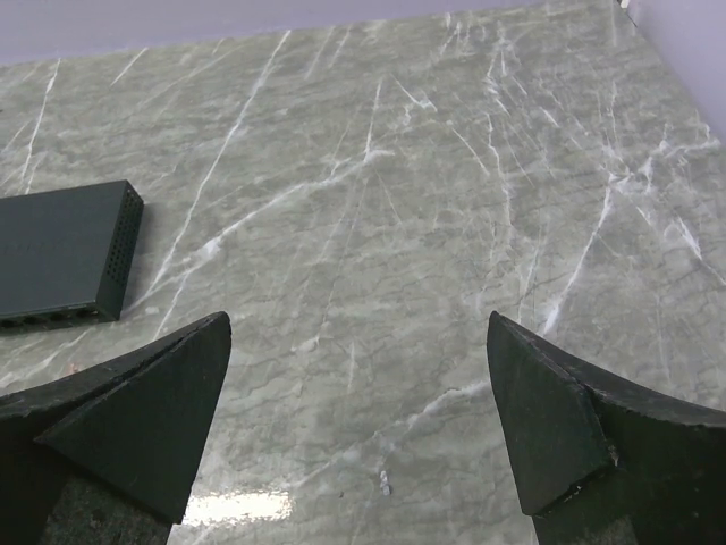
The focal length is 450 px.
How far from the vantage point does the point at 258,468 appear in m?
0.223

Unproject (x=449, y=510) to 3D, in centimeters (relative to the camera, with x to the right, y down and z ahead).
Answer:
(3.6, 11.1, 20.6)

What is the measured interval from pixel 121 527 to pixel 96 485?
1.6cm

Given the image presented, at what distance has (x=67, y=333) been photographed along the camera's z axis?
0.903 feet

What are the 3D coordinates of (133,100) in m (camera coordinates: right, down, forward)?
(-0.219, -0.156, 0.407)

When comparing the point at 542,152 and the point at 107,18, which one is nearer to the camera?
the point at 542,152

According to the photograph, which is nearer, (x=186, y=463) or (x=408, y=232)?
(x=186, y=463)

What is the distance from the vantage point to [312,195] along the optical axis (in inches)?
12.68

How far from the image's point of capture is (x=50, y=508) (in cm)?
7.0

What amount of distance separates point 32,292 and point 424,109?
303 millimetres

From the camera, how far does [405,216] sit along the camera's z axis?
0.304 m

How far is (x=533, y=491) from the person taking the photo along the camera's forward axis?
0.104 meters

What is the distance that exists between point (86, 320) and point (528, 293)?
27.0 cm

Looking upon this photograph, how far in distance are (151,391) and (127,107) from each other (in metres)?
0.391

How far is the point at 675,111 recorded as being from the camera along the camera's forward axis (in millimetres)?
340

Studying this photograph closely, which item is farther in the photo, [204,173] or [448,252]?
[204,173]

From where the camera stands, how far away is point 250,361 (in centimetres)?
25.5

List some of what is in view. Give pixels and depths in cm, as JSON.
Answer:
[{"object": "switch", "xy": [62, 253], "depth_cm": 27.9}]
